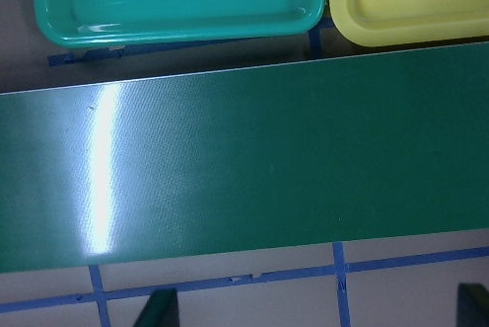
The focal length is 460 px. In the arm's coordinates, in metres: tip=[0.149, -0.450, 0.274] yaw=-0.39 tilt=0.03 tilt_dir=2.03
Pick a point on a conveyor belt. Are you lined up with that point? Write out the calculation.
Conveyor belt: at (279, 160)
Where the gripper would land: (303, 179)
Gap right in the image ≈ -0.019 m
Gap up in the image ≈ 0.016 m
Image right, in the arm's axes = (cos(yaw), sin(yaw)) = (cos(-0.39), sin(-0.39)) = (0.925, -0.380)
Image up, in the arm's axes = (-sin(yaw), cos(yaw)) = (0.380, 0.925)
Move = gap right * image right + gap up * image up = -0.019 * (0.925, -0.380) + 0.016 * (0.380, 0.925) = (-0.011, 0.022) m
Goal = tip + move = (0.149, -0.450) + (-0.011, 0.022) = (0.138, -0.428) m
Length of the move = sqrt((-0.011)^2 + 0.022^2) = 0.025 m
Lined up (within 0.02 m)? 0.025 >= 0.02, so no
